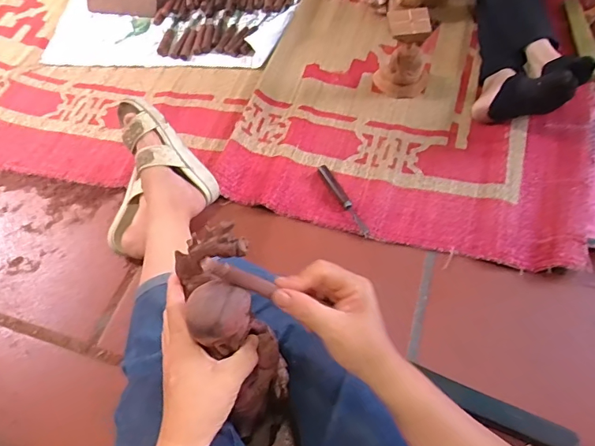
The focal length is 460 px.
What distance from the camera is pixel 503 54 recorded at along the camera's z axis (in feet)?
3.086

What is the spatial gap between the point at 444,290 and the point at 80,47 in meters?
1.063

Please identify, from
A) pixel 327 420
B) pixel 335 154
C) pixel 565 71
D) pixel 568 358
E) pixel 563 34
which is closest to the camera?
pixel 327 420

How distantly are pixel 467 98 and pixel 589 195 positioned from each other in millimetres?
316

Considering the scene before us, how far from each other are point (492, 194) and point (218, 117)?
23.55 inches

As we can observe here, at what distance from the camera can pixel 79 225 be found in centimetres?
90.2

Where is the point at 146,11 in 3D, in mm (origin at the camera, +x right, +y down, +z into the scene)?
(-410, -575, 1238)

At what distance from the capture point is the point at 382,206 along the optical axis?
863mm

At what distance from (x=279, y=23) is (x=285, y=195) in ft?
1.687

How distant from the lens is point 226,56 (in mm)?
1115

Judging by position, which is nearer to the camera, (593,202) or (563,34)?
(593,202)

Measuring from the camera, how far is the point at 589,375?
0.696 metres

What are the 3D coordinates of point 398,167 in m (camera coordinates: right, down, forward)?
(0.202, -0.112, 0.916)

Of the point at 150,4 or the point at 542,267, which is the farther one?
the point at 150,4

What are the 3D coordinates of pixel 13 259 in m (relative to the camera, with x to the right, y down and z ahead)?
(-0.536, 0.069, 0.859)

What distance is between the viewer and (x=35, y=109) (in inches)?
42.07

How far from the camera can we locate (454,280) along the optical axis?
0.787m

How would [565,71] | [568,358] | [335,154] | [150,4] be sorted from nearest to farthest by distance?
[568,358] → [565,71] → [335,154] → [150,4]

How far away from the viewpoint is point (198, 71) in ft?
3.619

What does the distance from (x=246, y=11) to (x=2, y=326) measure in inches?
36.41

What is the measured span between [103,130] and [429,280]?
2.517 ft

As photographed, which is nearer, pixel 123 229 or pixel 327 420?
pixel 327 420

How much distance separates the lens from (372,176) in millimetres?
909
